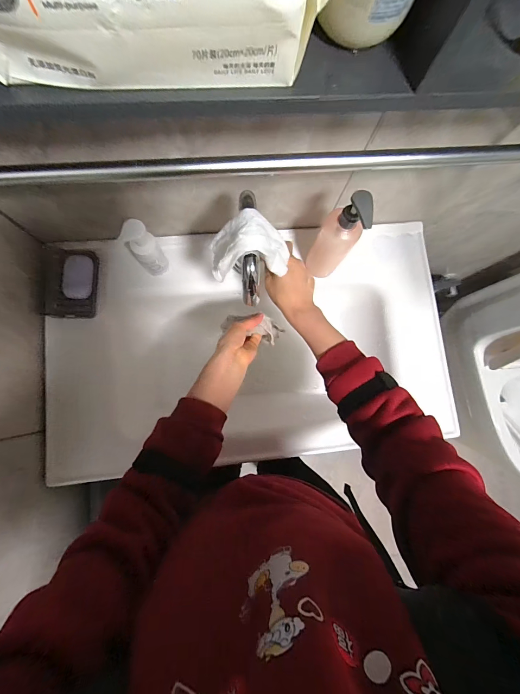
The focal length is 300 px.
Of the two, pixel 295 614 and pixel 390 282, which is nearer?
pixel 295 614

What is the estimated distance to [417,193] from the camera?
583 millimetres

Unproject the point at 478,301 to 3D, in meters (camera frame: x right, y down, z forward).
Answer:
(0.764, -0.159, 1.062)

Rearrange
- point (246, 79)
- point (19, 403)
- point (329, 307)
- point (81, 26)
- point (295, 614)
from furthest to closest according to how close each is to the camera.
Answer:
1. point (329, 307)
2. point (19, 403)
3. point (246, 79)
4. point (81, 26)
5. point (295, 614)

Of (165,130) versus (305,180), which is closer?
(165,130)

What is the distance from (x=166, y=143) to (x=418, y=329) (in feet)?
1.97

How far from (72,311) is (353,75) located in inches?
22.67

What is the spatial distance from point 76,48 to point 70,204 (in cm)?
39.9

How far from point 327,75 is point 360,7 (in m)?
0.04

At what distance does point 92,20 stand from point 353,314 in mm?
730

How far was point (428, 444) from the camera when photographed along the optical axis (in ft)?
1.07

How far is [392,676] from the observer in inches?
5.77

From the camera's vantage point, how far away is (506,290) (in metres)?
0.95

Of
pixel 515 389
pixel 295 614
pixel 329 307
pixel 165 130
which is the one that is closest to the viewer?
pixel 295 614

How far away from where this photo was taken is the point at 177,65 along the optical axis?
0.703ft

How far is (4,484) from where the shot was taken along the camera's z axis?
46.1 cm

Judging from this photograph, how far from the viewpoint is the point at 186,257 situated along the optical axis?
2.105 feet

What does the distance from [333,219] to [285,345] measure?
0.31m

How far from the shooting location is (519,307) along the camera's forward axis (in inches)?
36.01

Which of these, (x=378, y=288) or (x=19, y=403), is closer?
(x=19, y=403)

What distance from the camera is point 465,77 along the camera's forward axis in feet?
0.84

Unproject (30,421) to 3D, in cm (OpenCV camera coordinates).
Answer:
(-39.8, 12.9, 52.6)

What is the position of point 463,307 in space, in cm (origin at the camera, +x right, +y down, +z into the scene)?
(75.2, -14.8, 112.3)
